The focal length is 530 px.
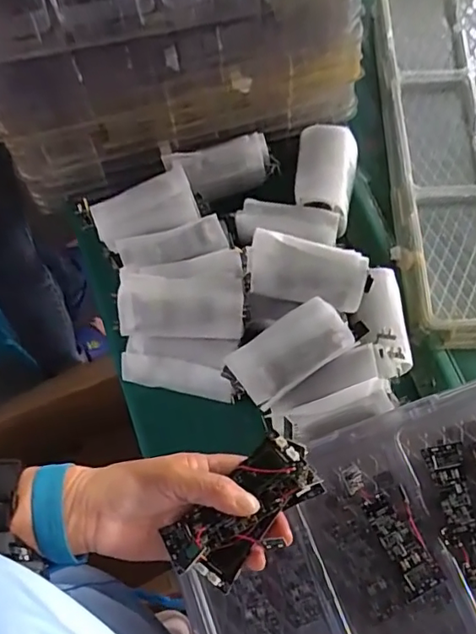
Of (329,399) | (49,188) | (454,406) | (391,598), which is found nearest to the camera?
(391,598)

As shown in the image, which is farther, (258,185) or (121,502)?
(258,185)

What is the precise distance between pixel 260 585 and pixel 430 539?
14.0cm

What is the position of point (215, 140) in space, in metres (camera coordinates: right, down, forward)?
(-0.020, -0.191, 0.721)

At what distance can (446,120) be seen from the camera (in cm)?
75.6

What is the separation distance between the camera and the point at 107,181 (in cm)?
72.8

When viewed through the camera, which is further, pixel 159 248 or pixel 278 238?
pixel 159 248

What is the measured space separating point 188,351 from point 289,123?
32.7 cm

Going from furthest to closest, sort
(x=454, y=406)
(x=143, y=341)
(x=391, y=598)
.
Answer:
1. (x=143, y=341)
2. (x=454, y=406)
3. (x=391, y=598)

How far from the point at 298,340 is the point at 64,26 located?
1.151ft

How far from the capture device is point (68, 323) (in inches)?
48.74

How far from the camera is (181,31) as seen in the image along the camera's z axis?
0.61m

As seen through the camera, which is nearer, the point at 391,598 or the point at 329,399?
the point at 391,598

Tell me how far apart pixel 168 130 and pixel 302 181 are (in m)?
0.16

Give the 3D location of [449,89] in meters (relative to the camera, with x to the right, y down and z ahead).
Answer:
(0.283, -0.279, 0.783)

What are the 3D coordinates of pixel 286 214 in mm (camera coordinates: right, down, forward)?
(60, -103, 659)

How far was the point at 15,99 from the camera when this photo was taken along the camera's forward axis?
0.62 metres

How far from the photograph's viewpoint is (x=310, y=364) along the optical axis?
1.695 ft

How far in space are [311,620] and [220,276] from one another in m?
0.37

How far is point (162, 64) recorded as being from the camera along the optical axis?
625 millimetres

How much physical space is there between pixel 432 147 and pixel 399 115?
6.5 centimetres

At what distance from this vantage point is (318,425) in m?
0.49

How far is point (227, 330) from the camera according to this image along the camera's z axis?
570 millimetres
